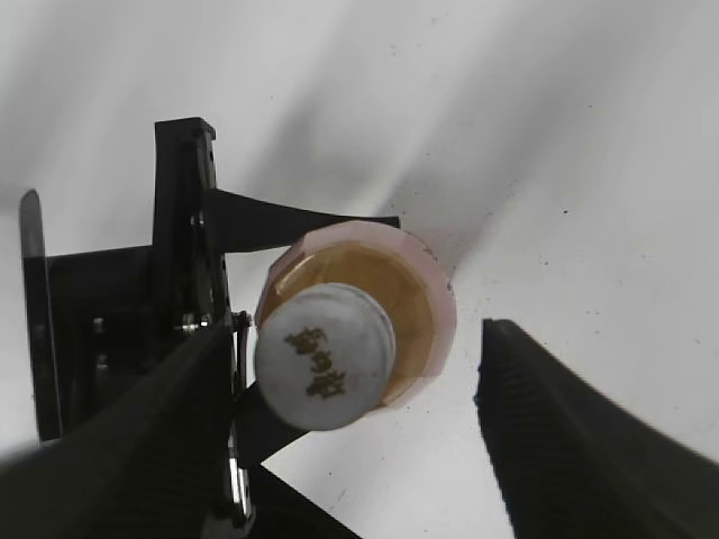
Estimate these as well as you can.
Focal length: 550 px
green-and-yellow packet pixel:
Not in the image
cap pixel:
(324, 372)
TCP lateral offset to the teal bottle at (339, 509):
Can't see any teal bottle
